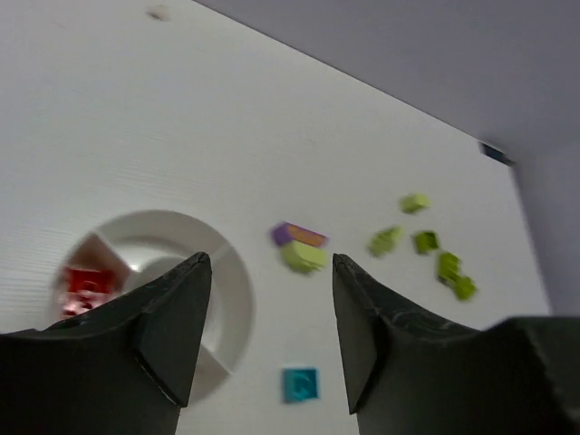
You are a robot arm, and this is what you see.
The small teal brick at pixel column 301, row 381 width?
0.036 m
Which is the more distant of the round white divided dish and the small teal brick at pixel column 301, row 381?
The small teal brick
